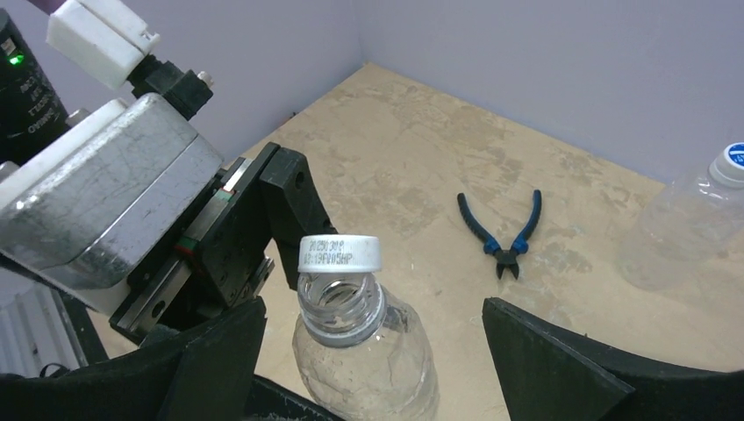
If you listed the objects in the order a Hebrew reader scans a line, which comes last, the bottle seen at (690, 218) or the white cap seen at (332, 253)?
The white cap.
Is it accurate to tell a viewer of this photo that the bottle seen at (690, 218) sits on the left side of the white cap seen at (332, 253)?
No.
